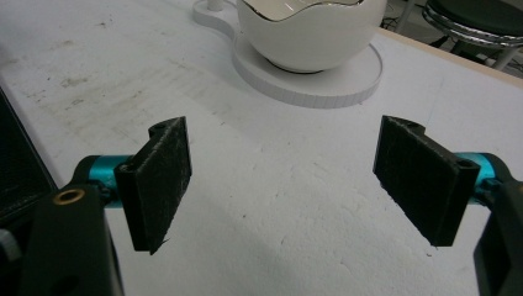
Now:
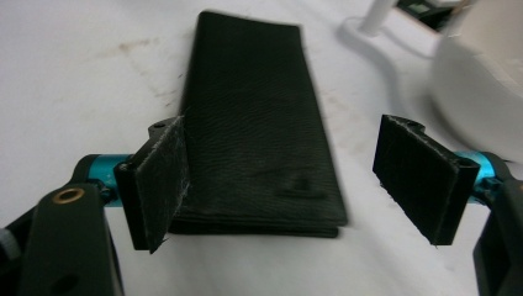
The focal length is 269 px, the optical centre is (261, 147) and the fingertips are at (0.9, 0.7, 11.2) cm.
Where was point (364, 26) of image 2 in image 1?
[210, 4]
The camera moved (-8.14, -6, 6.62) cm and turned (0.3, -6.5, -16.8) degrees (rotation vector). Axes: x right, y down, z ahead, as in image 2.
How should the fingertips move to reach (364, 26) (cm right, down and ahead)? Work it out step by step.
Same point in image 1: (210, 4)
Lens distortion: small
Without the rotation = (210, 4) rotated by (-0.3, 6.5, 16.8) degrees = (283, 3)
Parallax in x = 283 - 364 = -81 px
Pixels from centre = 283 - 261 = 22 px
Depth = (focal length * move right - pixels from centre * move ahead) / parallax = (269 * (-8.14) - 22 * 6.62) / (-81) = (-2189.66 - 145.64) / (-81) = -2335.3 / (-81) = 28.8 cm
Right of the camera ≈ 11.2 cm
Down from the camera ≈ -13.1 cm
From the fingertips = (right, down, depth) - fingertips = (11.2, -13.1, 28.8) - (0.9, 0.7, 11.2) = (10.3, -13.8, 17.6) cm
Between the fingers? no
